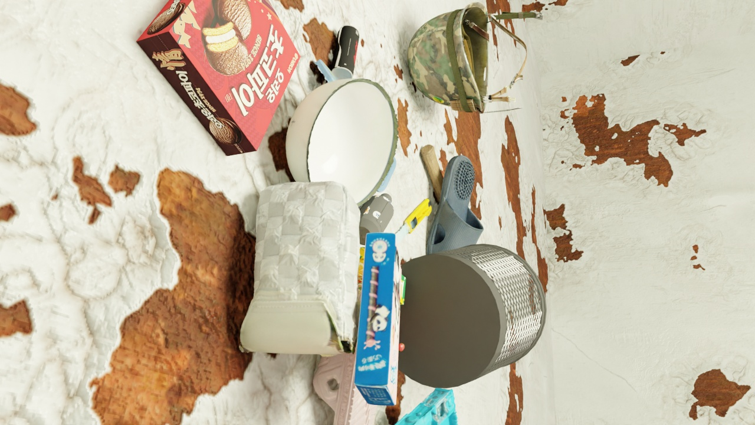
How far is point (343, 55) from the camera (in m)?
0.74
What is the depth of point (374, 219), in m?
0.76
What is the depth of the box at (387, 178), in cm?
76.0
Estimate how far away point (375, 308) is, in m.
0.53
